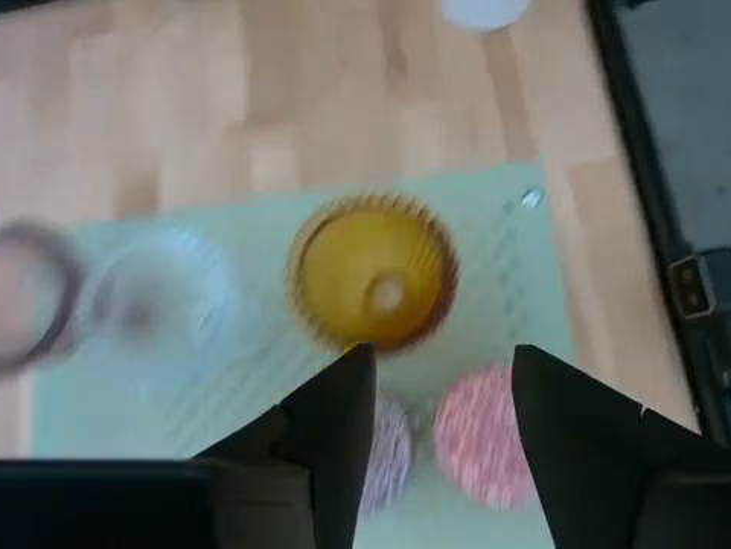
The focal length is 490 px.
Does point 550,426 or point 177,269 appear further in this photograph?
point 177,269

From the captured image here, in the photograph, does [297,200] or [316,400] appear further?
[297,200]

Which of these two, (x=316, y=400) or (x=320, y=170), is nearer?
(x=316, y=400)

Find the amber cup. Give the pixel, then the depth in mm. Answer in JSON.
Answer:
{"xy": [372, 275], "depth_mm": 195}

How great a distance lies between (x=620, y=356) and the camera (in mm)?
382

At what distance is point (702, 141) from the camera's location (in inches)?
49.37

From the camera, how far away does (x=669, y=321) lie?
38.1cm

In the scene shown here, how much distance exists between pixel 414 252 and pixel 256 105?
0.358 meters

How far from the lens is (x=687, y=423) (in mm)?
363

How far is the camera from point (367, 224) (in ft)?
0.658

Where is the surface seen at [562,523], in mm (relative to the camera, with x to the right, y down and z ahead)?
(33, 41, 79)

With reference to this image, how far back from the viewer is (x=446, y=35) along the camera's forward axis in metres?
0.473

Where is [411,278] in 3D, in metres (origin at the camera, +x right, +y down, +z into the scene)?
(0.018, 0.001, 0.191)

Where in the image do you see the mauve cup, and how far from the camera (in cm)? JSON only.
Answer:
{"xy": [390, 449], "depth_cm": 22.7}

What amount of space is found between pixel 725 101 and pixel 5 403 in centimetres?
164.1

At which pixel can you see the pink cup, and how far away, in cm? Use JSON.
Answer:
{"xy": [492, 436], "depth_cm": 21.8}

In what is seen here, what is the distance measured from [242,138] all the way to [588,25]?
34.6 cm

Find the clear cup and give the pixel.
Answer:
(159, 298)

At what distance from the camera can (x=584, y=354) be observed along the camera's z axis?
38.7 cm

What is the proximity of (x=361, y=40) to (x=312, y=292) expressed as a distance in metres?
0.372

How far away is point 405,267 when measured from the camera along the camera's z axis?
0.192 meters
